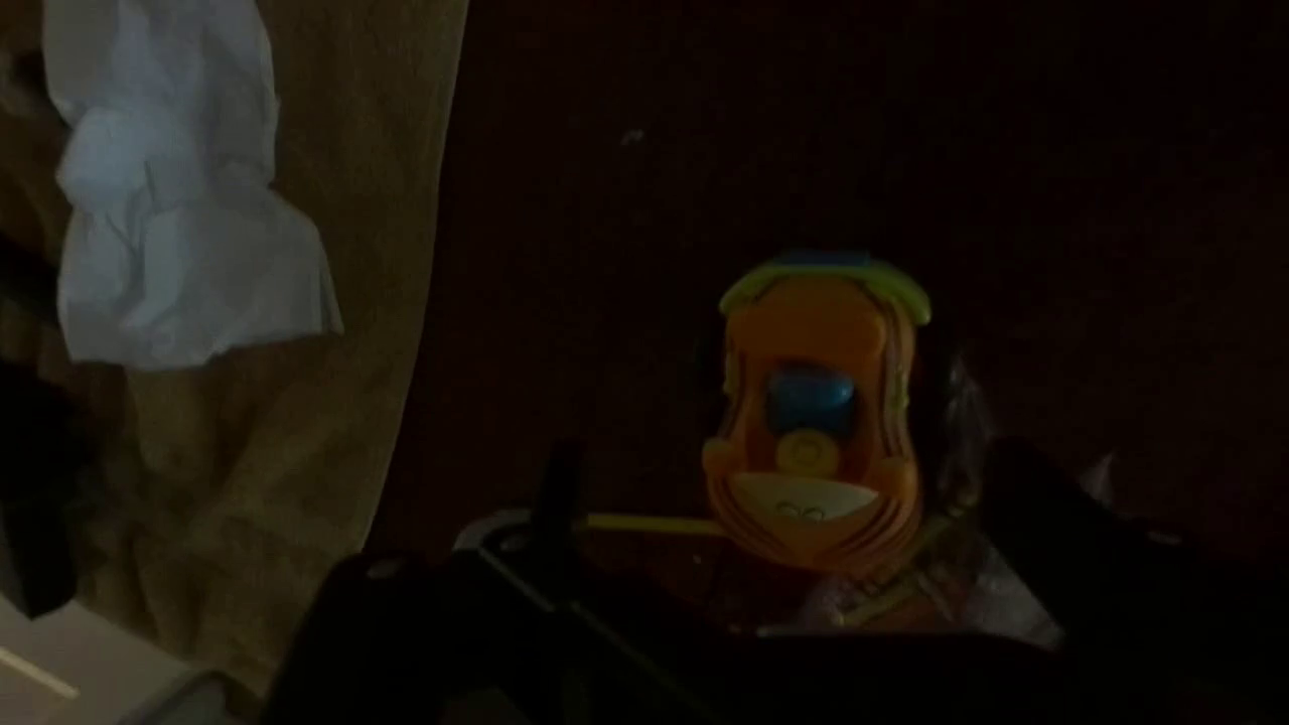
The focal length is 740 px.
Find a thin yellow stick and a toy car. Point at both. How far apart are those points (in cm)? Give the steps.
Thin yellow stick: pixel (650, 525), depth ≈ 33.1 cm
Toy car: pixel (816, 423), depth ≈ 23.8 cm
Gap in the image plane ≈ 7.5 cm
Depth gap = 33.1 − 23.8 = 9.3 cm
Straight-line distance = √(gap in the image plane² + depth gap²) = √(7.5² + 9.3²) = 11.9 cm
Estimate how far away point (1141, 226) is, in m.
0.24
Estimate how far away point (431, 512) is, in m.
0.38
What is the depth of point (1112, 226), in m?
0.24
